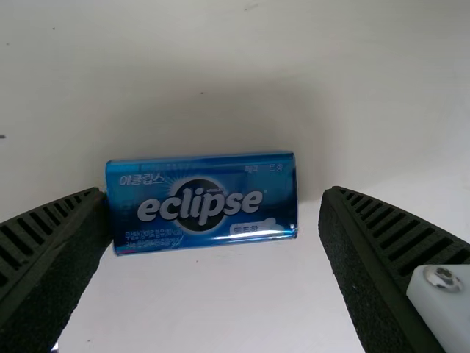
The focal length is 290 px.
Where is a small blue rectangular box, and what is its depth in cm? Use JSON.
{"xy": [180, 202], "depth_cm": 10.6}
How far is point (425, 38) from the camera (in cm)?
13.2
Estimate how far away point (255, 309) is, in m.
0.136
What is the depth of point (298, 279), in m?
0.137
